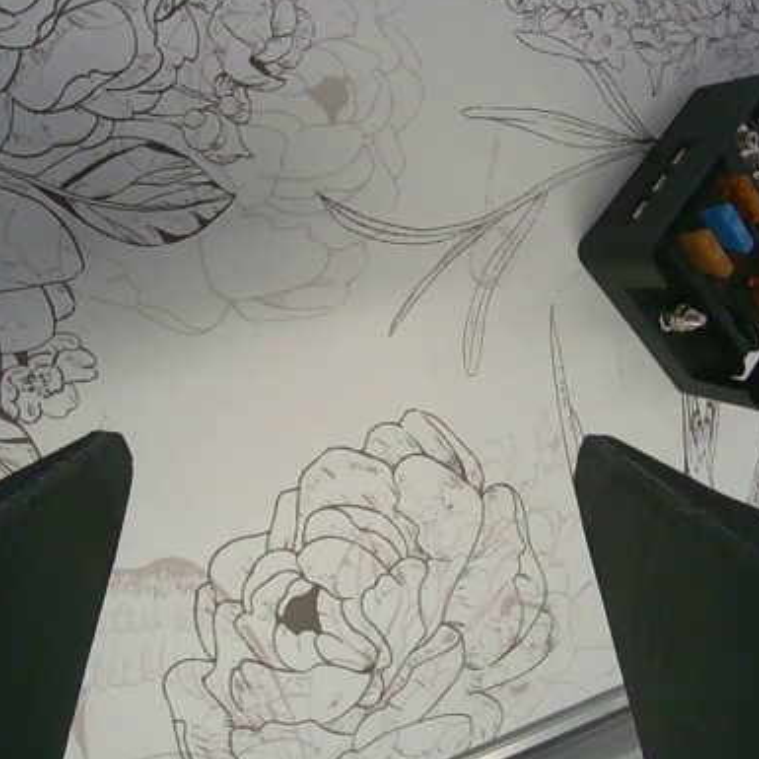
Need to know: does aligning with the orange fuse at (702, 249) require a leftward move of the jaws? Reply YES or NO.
NO
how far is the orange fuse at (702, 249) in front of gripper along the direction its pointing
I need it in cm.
10.5 cm
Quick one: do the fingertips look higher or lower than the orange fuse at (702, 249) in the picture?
lower
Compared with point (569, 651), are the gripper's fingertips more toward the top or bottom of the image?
top
